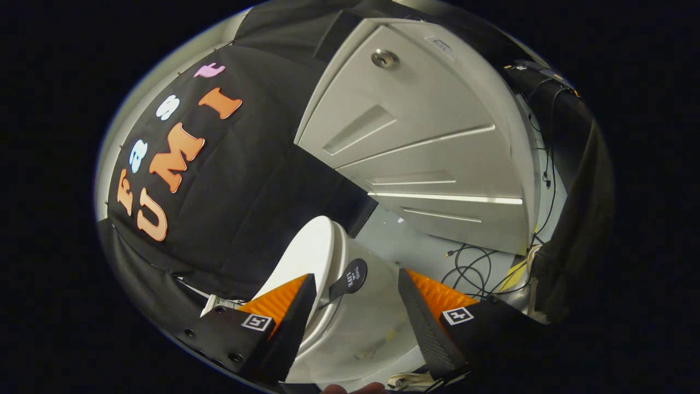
Operator: What's the distance from my viewpoint to the point at <421, 252>, in centimeters?
Robot: Roughly 64.7cm from the viewpoint.
Operator: What's the distance from my viewpoint to the point at <265, 81>, in centimeters?
Robot: Roughly 85.2cm from the viewpoint.
Operator: What's the distance from my viewpoint to the point at <287, 215>, in centimeters?
Robot: Roughly 115.9cm from the viewpoint.
Operator: What's the distance from my viewpoint to the point at <318, 186>, in centimeters?
Robot: Roughly 125.2cm from the viewpoint.
Operator: What's the distance from my viewpoint to the point at <291, 206>, in centimeters?
Robot: Roughly 116.6cm from the viewpoint.
